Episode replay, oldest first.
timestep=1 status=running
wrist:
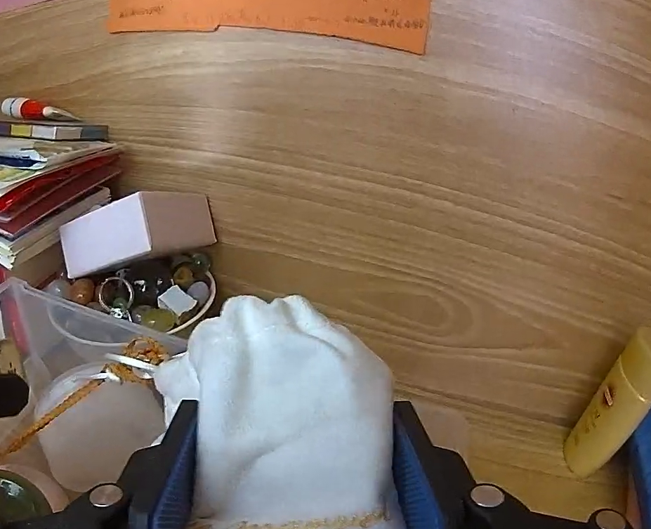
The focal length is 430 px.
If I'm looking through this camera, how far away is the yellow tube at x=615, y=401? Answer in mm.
205
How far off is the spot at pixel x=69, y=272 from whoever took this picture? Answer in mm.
232
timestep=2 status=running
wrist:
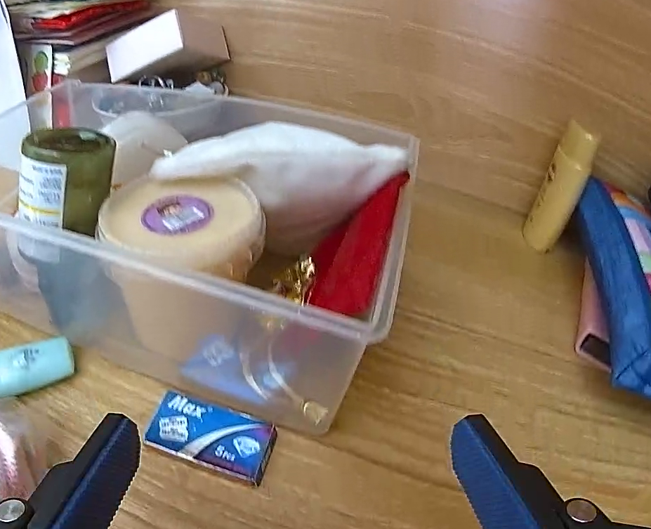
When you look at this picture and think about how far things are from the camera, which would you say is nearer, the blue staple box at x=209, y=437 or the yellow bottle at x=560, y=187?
blue staple box
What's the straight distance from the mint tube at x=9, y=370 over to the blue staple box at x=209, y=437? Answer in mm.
98
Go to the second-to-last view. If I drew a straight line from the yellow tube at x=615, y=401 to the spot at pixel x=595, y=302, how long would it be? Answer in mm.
63
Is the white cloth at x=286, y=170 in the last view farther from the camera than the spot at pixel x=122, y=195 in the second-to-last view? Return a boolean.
False
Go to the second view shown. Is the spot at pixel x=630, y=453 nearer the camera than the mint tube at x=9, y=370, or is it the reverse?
mint tube at x=9, y=370
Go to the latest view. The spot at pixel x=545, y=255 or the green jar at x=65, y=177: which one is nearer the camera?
green jar at x=65, y=177
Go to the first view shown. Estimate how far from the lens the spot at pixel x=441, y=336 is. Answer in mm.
273
